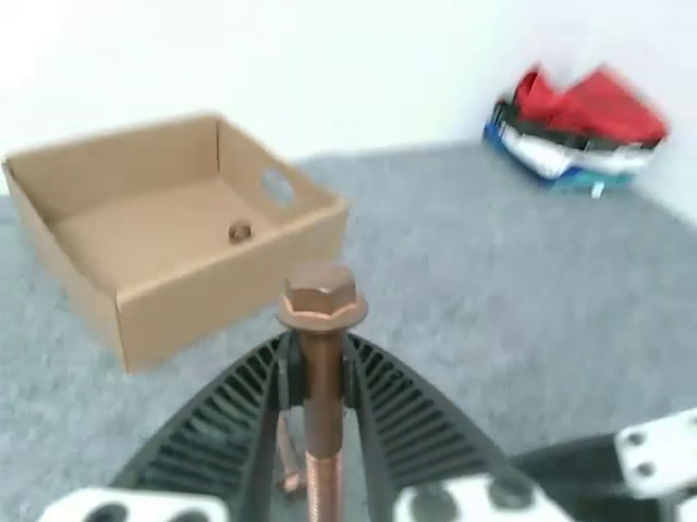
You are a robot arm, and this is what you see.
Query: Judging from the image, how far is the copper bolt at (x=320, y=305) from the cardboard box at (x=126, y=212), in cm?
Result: I'd say 39.3 cm.
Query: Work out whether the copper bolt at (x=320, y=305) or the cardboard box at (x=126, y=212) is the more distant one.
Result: Probably the cardboard box.
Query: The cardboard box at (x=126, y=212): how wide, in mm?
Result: I'd estimate 200 mm.
